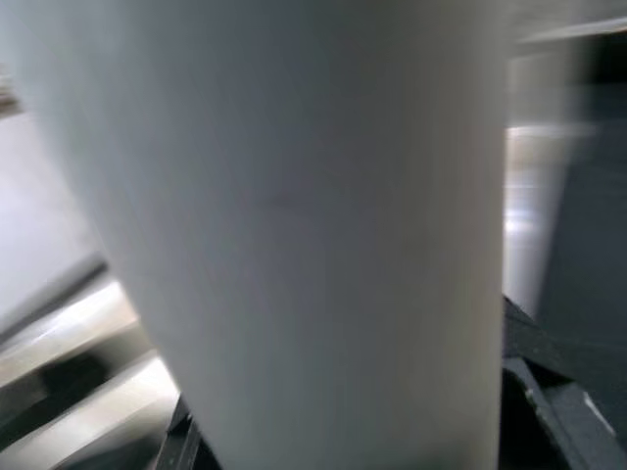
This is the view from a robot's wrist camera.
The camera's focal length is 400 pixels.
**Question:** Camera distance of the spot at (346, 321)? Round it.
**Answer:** About 2 inches

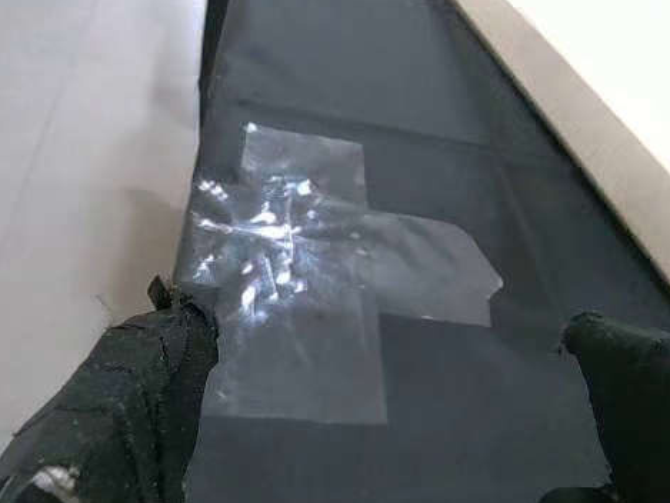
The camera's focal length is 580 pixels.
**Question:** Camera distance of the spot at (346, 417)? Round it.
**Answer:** About 7 inches

